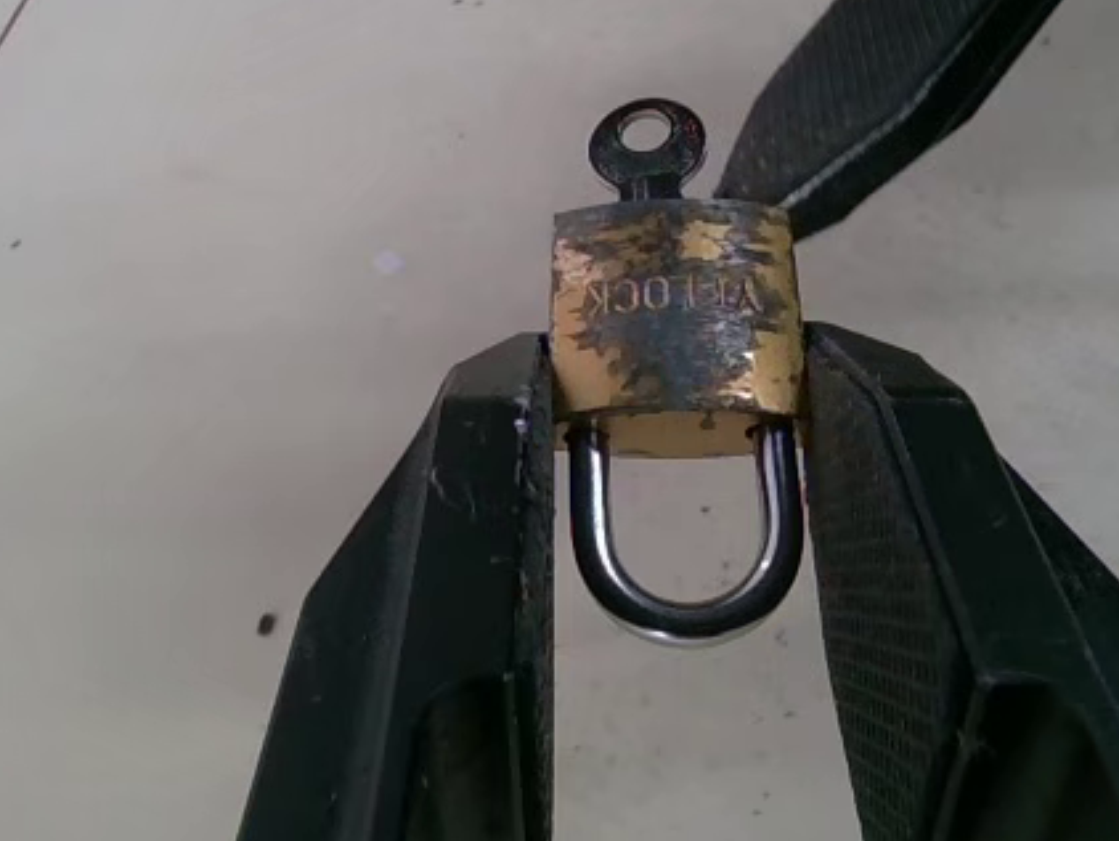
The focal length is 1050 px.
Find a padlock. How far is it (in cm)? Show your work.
Pixel: (677, 343)
Edge pixels: (552, 371), (802, 371)
Size in the image = 802 - 552 = 250 px
True size ~ 2.3 cm
Distance from the camera = focal length * true size / size in the image = 1050 * 2.3 / 250 = 9.7 cm
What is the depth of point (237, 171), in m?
0.21
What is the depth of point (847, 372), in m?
0.09
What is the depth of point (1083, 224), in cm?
19.3
